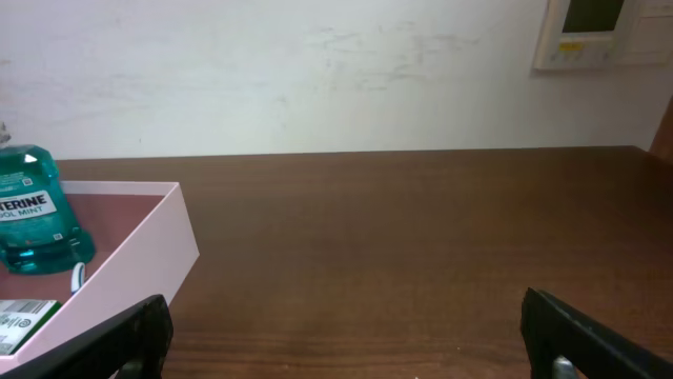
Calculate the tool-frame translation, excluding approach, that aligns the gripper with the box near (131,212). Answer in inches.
8.5 inches left and 4.0 inches down

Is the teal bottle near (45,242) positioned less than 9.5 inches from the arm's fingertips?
nope

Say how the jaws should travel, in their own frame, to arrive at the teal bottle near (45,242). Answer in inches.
11.6 inches left, 4.8 inches down and 8.5 inches forward

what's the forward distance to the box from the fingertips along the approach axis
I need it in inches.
approximately 9.5 inches

